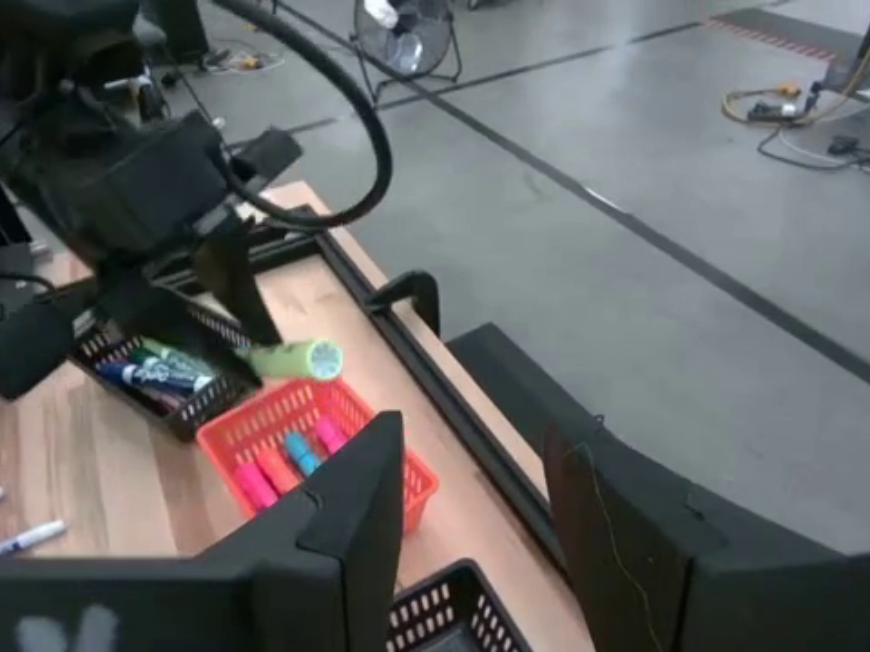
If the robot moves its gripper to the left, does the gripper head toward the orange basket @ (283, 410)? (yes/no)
Yes.
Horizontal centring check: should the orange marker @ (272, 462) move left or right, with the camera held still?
Right.
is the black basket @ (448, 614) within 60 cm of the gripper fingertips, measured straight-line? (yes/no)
Yes.
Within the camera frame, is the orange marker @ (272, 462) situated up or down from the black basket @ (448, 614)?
Up.
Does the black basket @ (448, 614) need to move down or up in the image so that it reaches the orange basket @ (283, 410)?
Up.
